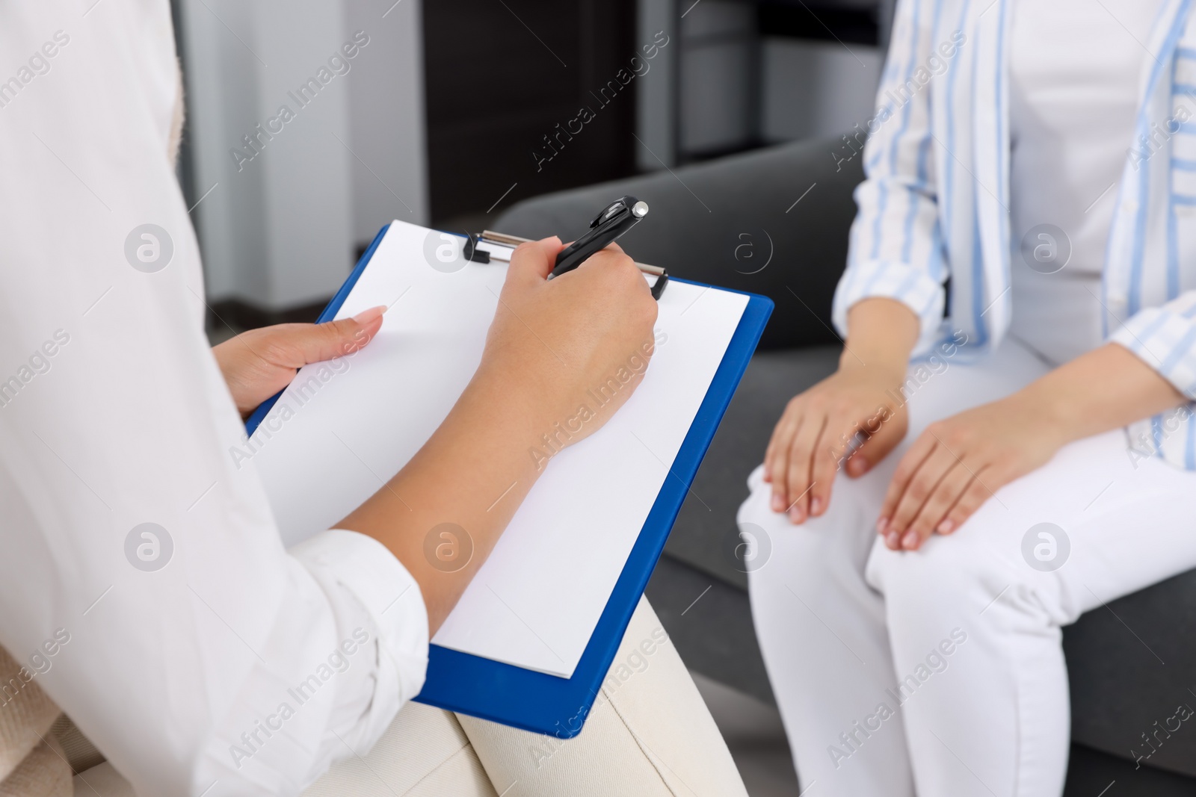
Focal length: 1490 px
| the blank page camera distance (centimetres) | 85.8 |
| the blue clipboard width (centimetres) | 24.6 |
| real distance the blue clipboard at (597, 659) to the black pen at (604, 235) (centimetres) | 25.1 |
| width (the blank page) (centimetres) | 21.4 |
